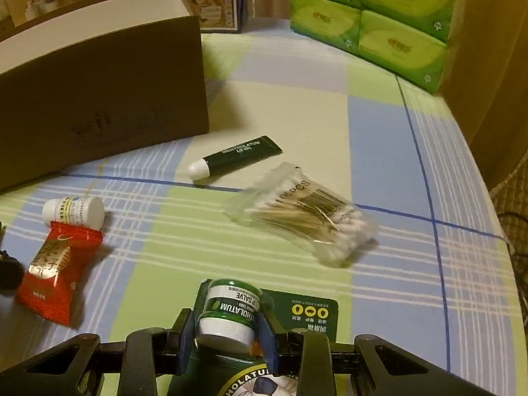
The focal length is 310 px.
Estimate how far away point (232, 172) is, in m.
0.247
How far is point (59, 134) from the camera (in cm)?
23.0
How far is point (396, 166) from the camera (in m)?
0.245
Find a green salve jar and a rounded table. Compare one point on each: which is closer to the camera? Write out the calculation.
Green salve jar: at (230, 312), depth: about 12.9 cm
Rounded table: at (412, 132), depth: about 27.1 cm
Comparison: 12.9 < 27.1
Closer to the camera: green salve jar
